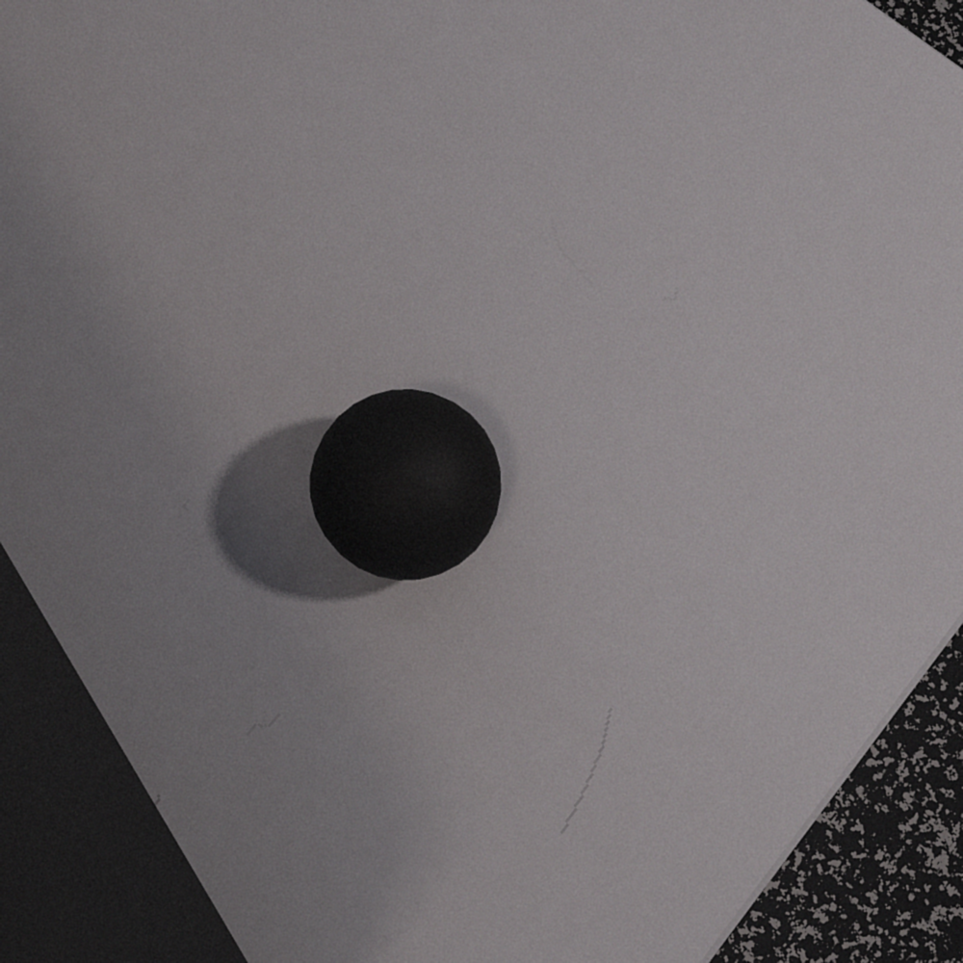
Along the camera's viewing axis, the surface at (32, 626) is 0.251 m out.
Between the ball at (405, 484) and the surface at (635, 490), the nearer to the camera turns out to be the ball at (405, 484).
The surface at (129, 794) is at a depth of 0.243 m.
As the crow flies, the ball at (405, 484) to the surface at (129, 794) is 0.087 m.
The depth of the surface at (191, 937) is 0.226 m.
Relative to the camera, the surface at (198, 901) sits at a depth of 0.243 m.
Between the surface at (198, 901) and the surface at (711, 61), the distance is 0.224 m.
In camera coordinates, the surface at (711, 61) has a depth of 0.289 m.
